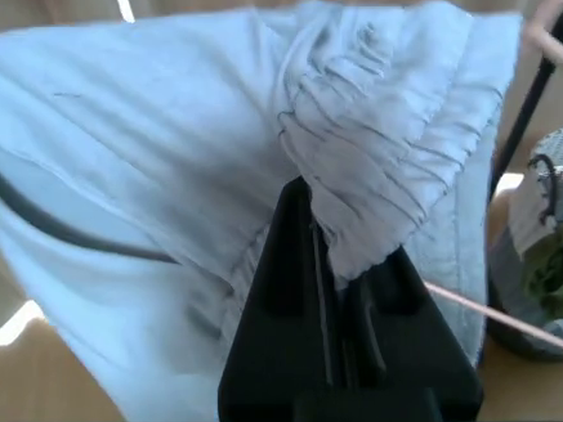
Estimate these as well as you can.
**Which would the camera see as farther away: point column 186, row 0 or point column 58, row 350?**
Point column 58, row 350.

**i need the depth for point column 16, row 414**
~105.1 cm.

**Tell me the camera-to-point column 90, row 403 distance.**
~106.3 cm.

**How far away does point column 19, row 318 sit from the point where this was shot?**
~116.0 cm.

